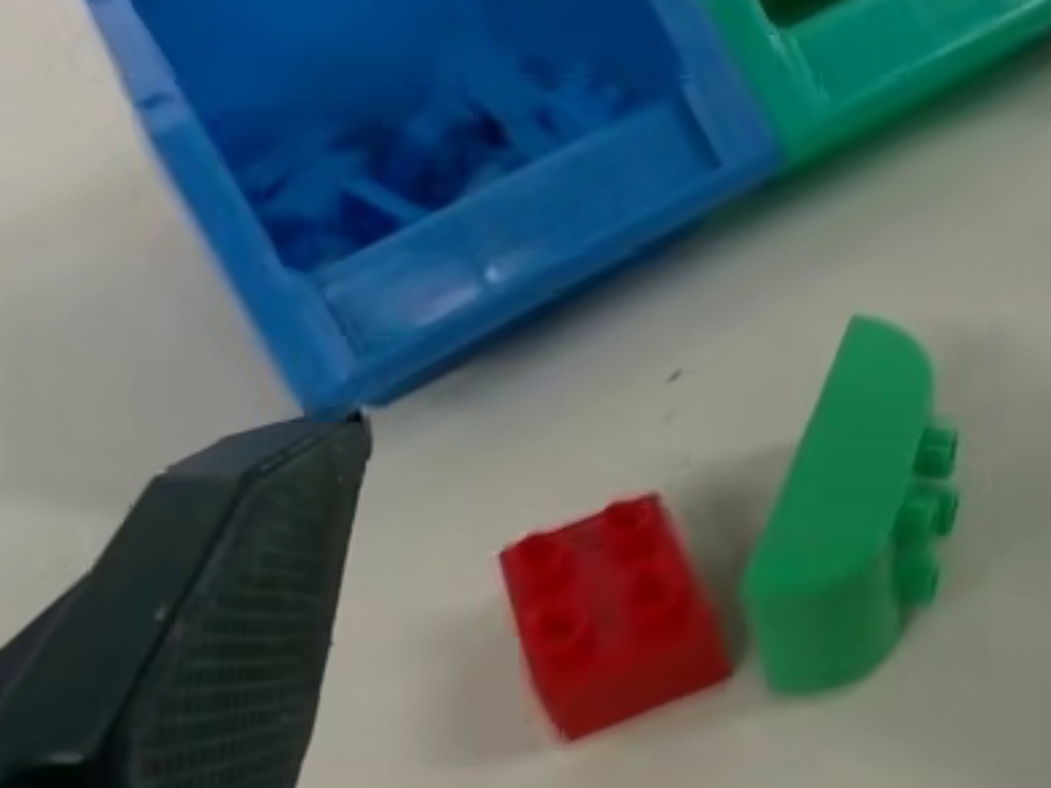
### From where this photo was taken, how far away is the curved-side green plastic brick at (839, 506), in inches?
6.9 inches

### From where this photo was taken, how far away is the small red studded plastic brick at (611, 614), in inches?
7.2 inches

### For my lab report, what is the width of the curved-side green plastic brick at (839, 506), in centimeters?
2.9 centimeters

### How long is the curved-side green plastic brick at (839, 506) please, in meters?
0.065 meters

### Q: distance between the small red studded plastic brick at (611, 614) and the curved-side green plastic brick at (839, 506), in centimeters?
4.3 centimeters

